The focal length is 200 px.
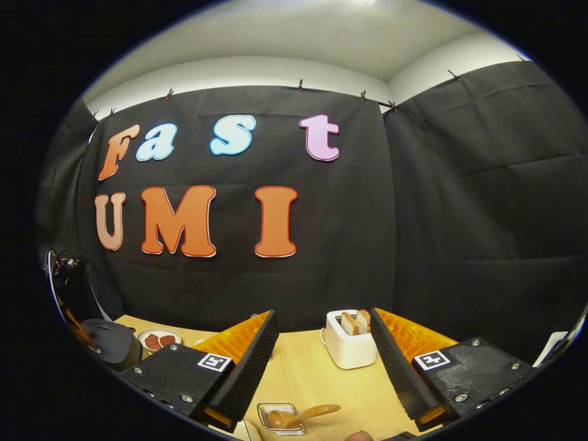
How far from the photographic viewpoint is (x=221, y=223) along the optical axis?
73.1 centimetres

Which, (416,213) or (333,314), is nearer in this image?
(333,314)

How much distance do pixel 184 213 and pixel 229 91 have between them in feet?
2.395

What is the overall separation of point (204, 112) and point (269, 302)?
1.022 metres

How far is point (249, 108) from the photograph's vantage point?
78.9cm

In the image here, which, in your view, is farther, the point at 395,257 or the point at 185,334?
the point at 395,257

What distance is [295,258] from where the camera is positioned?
77.0 centimetres

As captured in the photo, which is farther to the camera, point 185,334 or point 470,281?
point 185,334

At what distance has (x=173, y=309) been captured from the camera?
0.664 metres

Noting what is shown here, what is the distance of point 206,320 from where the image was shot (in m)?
0.684

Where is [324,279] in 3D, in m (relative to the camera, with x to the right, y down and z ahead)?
(0.122, 0.281, 0.777)

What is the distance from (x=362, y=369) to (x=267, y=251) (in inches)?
23.09

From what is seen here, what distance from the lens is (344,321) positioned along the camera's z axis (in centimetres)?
47.9

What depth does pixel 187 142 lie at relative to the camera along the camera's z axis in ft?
2.352

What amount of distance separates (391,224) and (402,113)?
85.9cm

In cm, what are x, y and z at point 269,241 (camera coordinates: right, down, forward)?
(-9.8, 9.1, 76.0)

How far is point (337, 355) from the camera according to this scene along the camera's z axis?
0.413 meters

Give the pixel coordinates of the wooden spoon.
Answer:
[321,410]
